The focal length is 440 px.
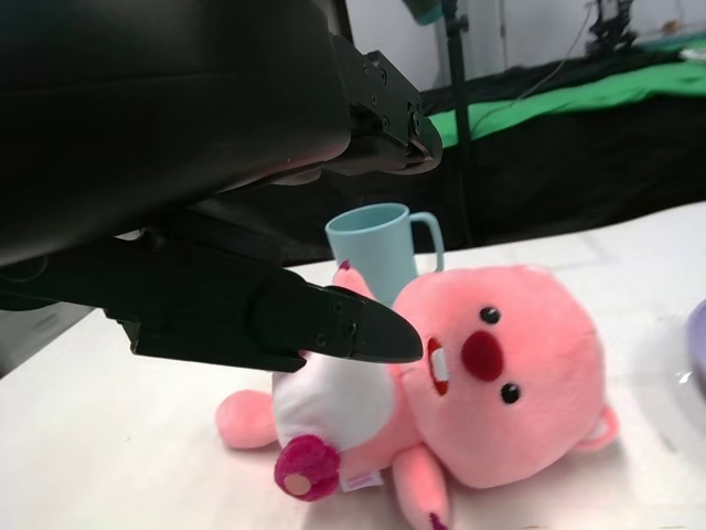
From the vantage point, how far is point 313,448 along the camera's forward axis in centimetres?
20.5

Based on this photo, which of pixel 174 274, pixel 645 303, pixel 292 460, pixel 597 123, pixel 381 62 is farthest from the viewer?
pixel 597 123

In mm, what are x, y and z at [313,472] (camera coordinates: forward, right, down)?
(202, -21, 96)

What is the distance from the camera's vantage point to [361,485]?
0.238m

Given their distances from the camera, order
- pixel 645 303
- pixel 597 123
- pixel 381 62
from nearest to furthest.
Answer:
pixel 381 62
pixel 645 303
pixel 597 123

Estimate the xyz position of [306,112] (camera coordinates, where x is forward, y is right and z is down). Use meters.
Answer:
(0.078, -0.009, -0.027)

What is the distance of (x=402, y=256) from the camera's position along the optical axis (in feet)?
1.382

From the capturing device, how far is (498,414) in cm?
20.7

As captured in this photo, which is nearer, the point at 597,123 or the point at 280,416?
the point at 280,416

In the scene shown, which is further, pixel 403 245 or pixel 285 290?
pixel 403 245

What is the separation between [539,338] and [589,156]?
0.674 meters

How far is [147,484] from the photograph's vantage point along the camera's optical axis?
0.289 metres

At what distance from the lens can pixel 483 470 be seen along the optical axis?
0.211 meters

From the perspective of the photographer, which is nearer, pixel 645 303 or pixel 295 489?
pixel 295 489

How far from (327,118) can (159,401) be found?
364 millimetres

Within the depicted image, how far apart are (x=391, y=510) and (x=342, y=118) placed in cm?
22.8

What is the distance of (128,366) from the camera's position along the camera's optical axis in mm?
441

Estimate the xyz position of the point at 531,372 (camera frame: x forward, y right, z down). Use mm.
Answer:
(207, 82, 51)

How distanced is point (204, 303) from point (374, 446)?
16.2 centimetres

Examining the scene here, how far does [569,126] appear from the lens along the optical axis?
0.748 metres

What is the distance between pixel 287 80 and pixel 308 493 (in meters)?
0.192

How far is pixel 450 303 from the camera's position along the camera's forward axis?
0.225 m

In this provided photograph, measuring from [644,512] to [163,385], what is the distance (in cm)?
36.7
